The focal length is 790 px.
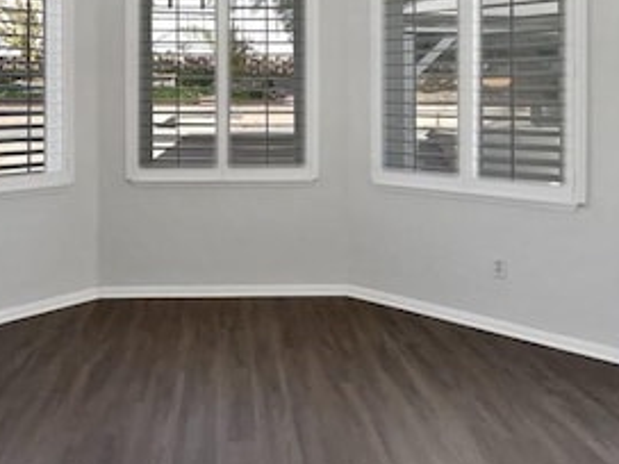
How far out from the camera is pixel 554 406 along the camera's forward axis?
3707 mm

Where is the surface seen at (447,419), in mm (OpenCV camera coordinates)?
(606, 823, 3537)

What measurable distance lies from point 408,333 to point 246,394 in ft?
4.55

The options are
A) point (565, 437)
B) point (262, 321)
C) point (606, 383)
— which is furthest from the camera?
point (262, 321)

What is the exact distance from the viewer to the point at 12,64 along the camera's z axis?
197 inches

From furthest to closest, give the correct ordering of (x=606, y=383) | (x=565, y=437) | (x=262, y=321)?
(x=262, y=321)
(x=606, y=383)
(x=565, y=437)

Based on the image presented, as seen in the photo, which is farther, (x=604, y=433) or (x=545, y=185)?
(x=545, y=185)

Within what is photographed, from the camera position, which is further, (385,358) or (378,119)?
(378,119)

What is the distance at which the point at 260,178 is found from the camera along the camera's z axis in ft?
18.6

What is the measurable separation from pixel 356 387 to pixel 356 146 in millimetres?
2197

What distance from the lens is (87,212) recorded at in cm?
556

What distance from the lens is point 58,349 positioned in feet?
14.8

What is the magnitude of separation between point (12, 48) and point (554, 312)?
147 inches

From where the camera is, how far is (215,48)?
5.58m

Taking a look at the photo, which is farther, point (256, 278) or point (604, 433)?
point (256, 278)

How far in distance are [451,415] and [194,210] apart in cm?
273

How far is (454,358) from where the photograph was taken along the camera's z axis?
441 centimetres

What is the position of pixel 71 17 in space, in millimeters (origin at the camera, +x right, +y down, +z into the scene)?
(-1633, -1479, 5276)

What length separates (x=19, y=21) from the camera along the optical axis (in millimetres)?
5002

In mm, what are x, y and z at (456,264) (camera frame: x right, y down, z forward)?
(947, 206, 5128)

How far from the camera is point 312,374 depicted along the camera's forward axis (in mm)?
4138

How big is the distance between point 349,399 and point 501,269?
157 cm

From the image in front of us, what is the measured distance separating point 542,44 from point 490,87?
42 cm
